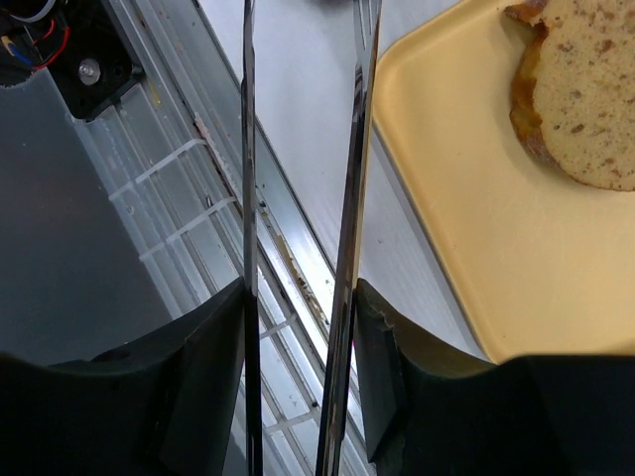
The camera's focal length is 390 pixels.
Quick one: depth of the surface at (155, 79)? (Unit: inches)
Its depth is about 11.4 in.
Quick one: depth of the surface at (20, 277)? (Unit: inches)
Its depth is about 13.8 in.
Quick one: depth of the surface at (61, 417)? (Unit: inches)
Its depth is about 1.8 in.
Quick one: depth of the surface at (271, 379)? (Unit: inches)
Its depth is about 11.7 in.
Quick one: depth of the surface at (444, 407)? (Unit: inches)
Its depth is about 1.9 in.
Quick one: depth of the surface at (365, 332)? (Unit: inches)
Its depth is about 4.2 in.
